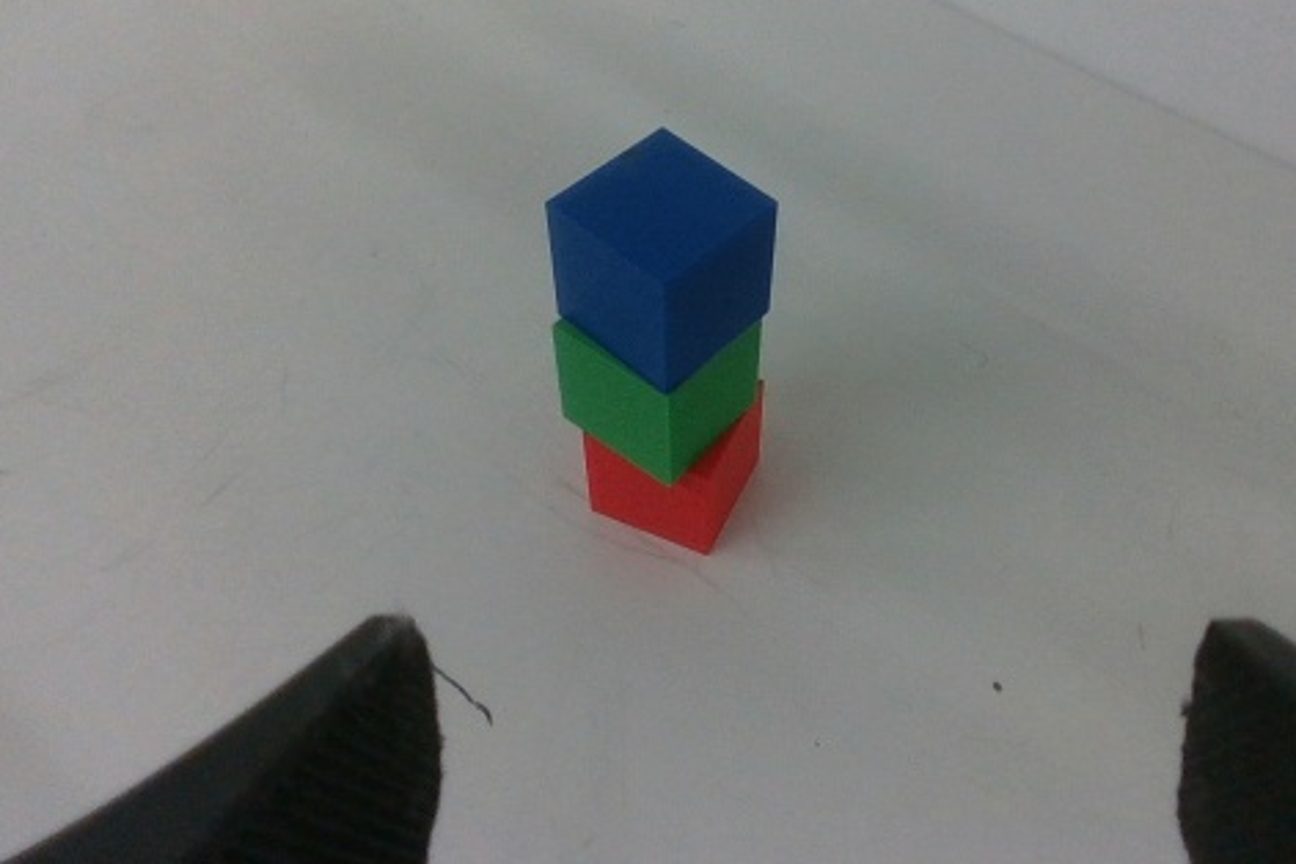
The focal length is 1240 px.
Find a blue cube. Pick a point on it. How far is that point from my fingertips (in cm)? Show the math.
Where the fingertips would meet: pixel (821, 697), depth ≈ 11.9 cm
Blue cube: pixel (661, 227), depth ≈ 36.1 cm
Ahead = object depth − fingertip depth = 36.1 − 11.9 = 24.2 cm
Right of the fingertips ≈ -3.3 cm
Down from the fingertips ≈ -7.2 cm
Straight-line distance = √(ahead² + right² + down²) = √(24.2² + (-3.3)² + (-7.2)²) = 25.5 cm
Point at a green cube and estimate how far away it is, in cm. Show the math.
Position in the image: (656, 425)
Opposite edges: (561, 400), (748, 403)
Apparent size = √((748 − 561)² + (403 − 400)²) = 187 px
Physical size ≈ 6.7 cm
Depth = focal length × physical size / apparent size = 1240 × 6.7 / 187 = 44.4 cm
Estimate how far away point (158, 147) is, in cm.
58.8
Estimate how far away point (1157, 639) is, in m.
0.460
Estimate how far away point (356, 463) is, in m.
0.487
